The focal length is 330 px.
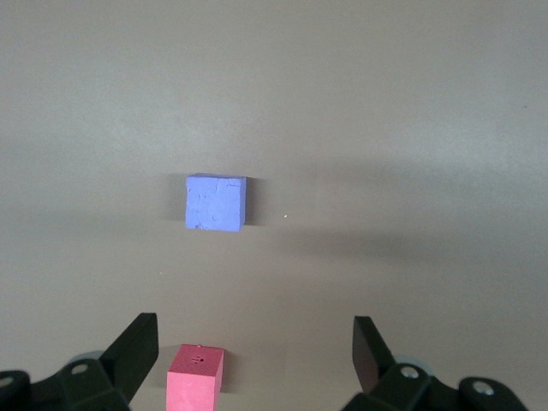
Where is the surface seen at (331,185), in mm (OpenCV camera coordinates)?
(69, -30, 418)

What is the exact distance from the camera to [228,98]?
403mm

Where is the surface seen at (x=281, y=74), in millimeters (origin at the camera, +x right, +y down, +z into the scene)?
(5, -161, 397)

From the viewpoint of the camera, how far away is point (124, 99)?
40.5 cm

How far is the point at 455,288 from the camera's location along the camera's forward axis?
1.430ft

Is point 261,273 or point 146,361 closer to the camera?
point 146,361

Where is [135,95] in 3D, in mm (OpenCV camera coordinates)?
(-173, -139, 404)

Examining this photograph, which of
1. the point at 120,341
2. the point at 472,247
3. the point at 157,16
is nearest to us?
the point at 120,341

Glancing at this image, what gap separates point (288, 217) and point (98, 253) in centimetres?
25.7

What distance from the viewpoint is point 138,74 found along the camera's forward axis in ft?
1.312

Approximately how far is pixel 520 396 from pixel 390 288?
245mm

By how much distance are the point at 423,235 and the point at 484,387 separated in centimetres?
35.4

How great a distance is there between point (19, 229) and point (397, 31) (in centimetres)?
53.9

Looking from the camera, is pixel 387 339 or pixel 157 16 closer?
pixel 157 16

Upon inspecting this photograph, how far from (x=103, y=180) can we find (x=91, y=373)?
37.1cm

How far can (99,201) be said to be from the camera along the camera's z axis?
1.401 feet

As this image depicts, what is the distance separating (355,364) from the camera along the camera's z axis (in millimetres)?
143

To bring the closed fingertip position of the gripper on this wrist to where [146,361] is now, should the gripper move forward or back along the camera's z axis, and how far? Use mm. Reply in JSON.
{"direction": "back", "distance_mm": 25}

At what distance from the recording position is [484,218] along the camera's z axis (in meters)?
0.420

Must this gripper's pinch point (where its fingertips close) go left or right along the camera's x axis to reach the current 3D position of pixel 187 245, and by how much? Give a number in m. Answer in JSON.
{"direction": "left", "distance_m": 0.107}

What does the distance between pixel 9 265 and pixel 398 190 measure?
52.3 cm

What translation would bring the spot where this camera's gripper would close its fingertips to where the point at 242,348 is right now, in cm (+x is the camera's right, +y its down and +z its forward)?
(-3.7, 13.1, 29.3)

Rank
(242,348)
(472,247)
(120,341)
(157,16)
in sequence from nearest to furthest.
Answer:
1. (120,341)
2. (157,16)
3. (472,247)
4. (242,348)

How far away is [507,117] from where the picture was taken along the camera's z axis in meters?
0.400

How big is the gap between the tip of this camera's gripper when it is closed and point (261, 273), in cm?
27.6

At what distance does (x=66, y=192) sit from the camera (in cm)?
42.5
